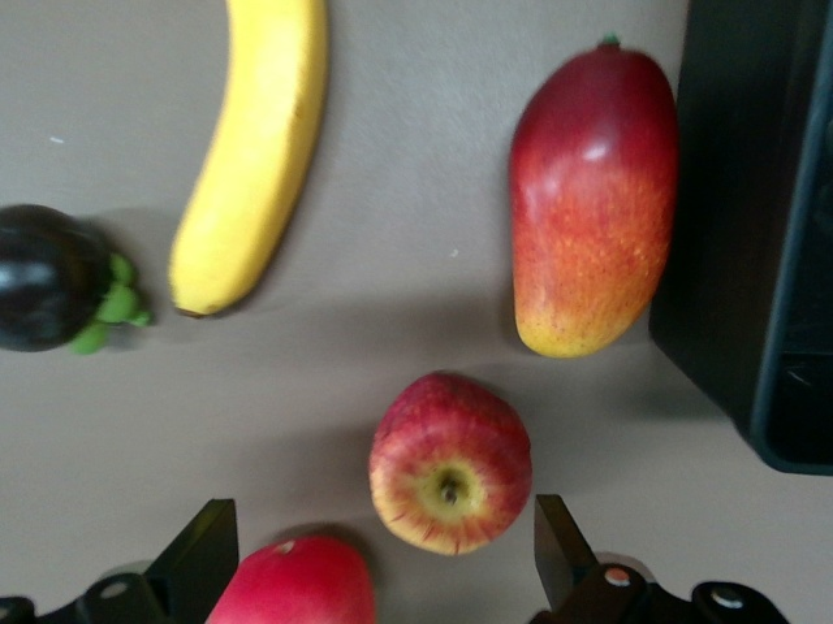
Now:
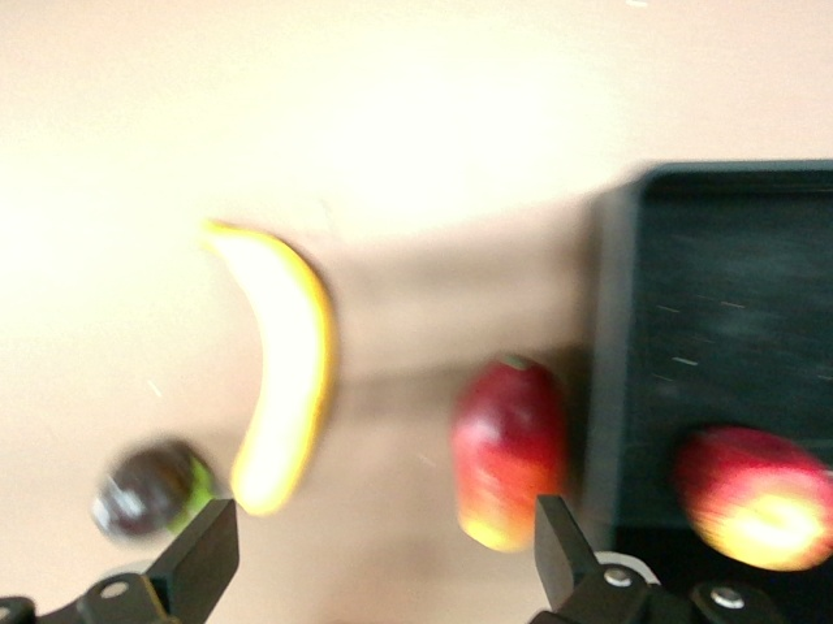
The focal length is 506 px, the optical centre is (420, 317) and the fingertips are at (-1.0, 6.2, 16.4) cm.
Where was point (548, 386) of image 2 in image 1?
[663, 83]
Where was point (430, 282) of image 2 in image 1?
out of view
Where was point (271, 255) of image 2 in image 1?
out of view
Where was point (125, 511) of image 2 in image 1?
out of view
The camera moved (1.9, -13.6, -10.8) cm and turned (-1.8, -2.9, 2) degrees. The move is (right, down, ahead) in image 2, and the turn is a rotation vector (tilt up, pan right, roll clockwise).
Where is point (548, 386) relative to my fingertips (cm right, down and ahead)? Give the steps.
Same point in image 1: (663, 83)
Lens distortion: small
With the camera's turn undone = (663, 83) rotated by (1.8, 2.9, -2) degrees = (690, 48)
Parallax in y = 48 - 386 = -338 px
Pixels from centre = 48 - 317 = -269 px
Depth = (focal length × move down - pixels from centre × move ahead) / parallax = (506 × (-13.6) - (-269) × (-10.8)) / (-338) = (-6881.6 - 2905.2) / (-338) = -9786.8 / (-338) = 29.0 cm
Right of the camera = (x - centre x) × depth / focal length = (548 - 420) × 29.0 / 506 = 7.3 cm
Down from the camera = (y - centre y) × depth / focal length = (386 - 317) × 29.0 / 506 = 4.0 cm
From the fingertips = (right, down, depth) - fingertips = (7.3, 4.0, 29.0) - (-1.0, 6.2, 16.4) = (8.3, -2.2, 12.6) cm
Between the fingers? no
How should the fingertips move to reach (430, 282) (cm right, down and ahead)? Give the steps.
Same point in image 1: out of view, so can't triangulate
Depth by eye ≈ 31.0 cm
Right of the camera = (x - centre x) × depth / focal length = (430 - 420) × 31.0 / 506 = 0.6 cm
Down from the camera = (y - centre y) × depth / focal length = (282 - 317) × 31.0 / 506 = -2.1 cm
From the fingertips = (right, down, depth) - fingertips = (0.6, -2.1, 31.0) - (-1.0, 6.2, 16.4) = (1.6, -8.3, 14.6) cm
Between the fingers? no
